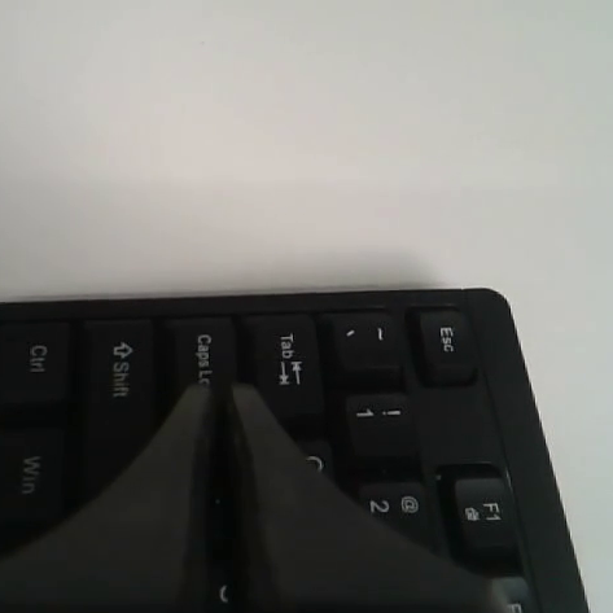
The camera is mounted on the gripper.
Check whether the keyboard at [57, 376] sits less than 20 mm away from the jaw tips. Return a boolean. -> False
